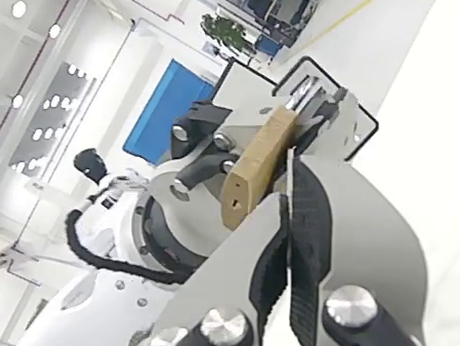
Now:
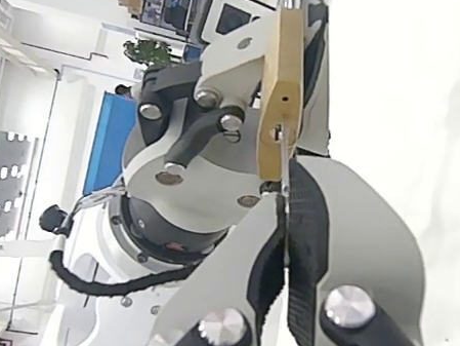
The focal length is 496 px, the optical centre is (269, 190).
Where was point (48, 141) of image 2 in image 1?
[105, 84]
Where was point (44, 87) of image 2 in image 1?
[116, 33]
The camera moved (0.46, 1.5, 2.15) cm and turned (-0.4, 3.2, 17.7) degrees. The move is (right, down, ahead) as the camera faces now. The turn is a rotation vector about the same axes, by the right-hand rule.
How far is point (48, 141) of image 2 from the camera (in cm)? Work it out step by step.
Same point in image 1: (105, 84)
Lens distortion: too large to triangulate
Depth by eye ~ 578.4 cm
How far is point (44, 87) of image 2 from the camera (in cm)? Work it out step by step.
Same point in image 1: (116, 33)
Lens distortion: too large to triangulate
Depth by eye ~ 578.4 cm
